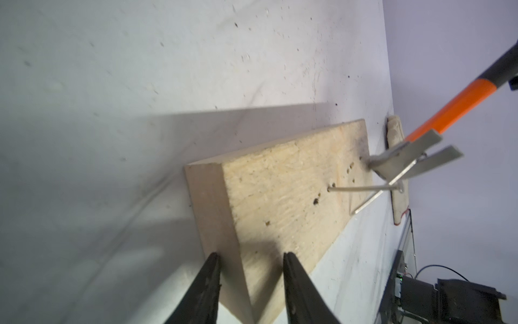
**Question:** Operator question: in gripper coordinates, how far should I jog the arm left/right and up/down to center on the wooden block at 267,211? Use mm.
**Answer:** 6 millimeters to the right, then 25 millimeters up

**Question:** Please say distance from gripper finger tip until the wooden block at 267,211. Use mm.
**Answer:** 27 millimeters

